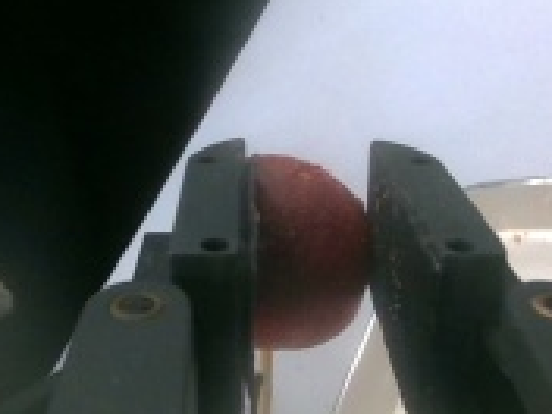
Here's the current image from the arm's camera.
Operator: Please identify which of the spot at (29, 48) and the spot at (493, 330) is nearest the camera.
Robot: spot at (493, 330)
Operator: Please identify which of the spot at (544, 308) and the spot at (227, 114) is nearest the camera.
Robot: spot at (544, 308)
Operator: Please identify which of the spot at (377, 20) and the spot at (89, 148) is nearest the camera.
Robot: spot at (377, 20)
Operator: Judge whether the spot at (230, 14) lies more than 200 centimeters away from the camera. (Y/N)
Robot: N
Operator: How far are the spot at (230, 14) and the spot at (227, 114) from each other (cm)? Number only.
Robot: 73.7
